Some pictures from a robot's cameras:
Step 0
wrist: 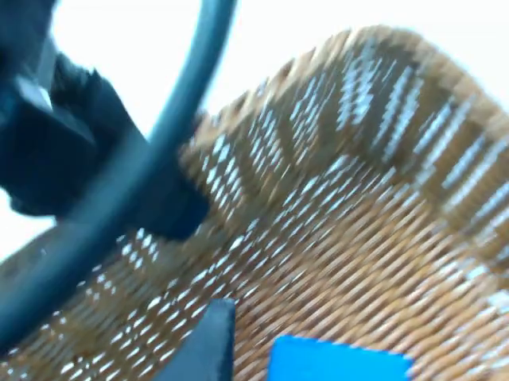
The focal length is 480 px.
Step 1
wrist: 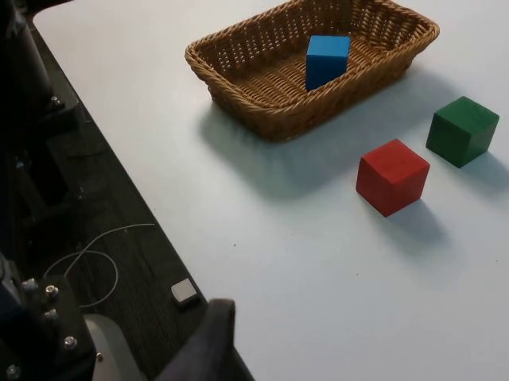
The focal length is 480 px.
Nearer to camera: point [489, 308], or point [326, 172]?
It looks like point [489, 308] is nearer.

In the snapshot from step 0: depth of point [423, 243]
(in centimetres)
Around 29.6 centimeters.

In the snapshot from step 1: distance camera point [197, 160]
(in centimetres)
57.2 centimeters.

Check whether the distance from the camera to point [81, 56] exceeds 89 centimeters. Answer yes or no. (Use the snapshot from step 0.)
No

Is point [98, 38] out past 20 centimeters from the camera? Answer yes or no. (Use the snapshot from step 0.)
Yes

